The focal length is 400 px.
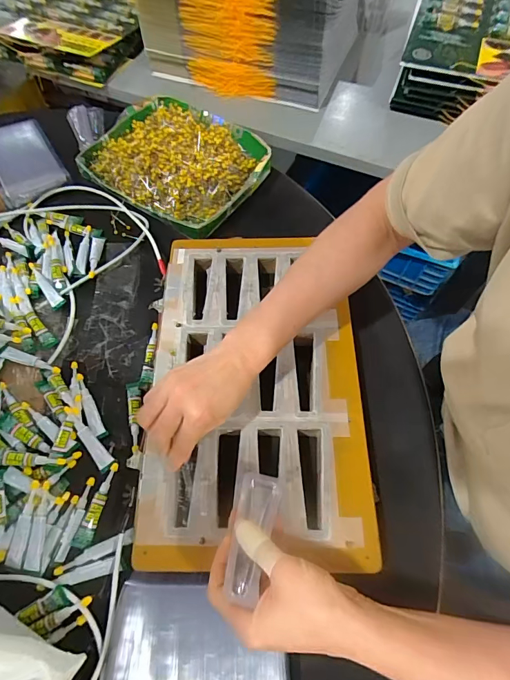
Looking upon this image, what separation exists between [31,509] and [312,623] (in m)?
0.29

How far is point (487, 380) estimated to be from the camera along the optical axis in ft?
0.86

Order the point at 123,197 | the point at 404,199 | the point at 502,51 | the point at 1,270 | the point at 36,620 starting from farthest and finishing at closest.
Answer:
1. the point at 502,51
2. the point at 123,197
3. the point at 1,270
4. the point at 36,620
5. the point at 404,199

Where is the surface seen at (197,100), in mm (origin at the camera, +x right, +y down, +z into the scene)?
(-112, -465, 753)

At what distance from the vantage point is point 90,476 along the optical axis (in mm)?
426

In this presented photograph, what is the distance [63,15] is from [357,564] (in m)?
1.07

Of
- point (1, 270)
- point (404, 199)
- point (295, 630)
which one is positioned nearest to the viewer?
point (295, 630)

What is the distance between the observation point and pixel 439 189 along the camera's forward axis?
0.974ft

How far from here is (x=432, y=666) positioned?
263 mm

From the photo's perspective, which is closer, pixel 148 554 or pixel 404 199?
pixel 404 199

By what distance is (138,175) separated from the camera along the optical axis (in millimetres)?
593

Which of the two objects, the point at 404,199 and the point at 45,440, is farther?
the point at 45,440

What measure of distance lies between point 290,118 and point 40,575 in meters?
0.78

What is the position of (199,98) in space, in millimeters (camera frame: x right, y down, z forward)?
(-108, -466, 749)

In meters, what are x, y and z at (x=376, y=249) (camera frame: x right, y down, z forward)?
(0.117, -0.088, 0.384)

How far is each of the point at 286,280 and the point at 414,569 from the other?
0.31 meters

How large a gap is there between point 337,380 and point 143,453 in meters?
0.22

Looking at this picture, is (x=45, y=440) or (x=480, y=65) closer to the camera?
(x=45, y=440)

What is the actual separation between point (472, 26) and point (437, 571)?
84.4 centimetres

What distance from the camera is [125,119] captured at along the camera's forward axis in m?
0.64

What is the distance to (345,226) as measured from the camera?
376 millimetres

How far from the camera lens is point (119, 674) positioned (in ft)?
1.13

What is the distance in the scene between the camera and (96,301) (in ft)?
1.73
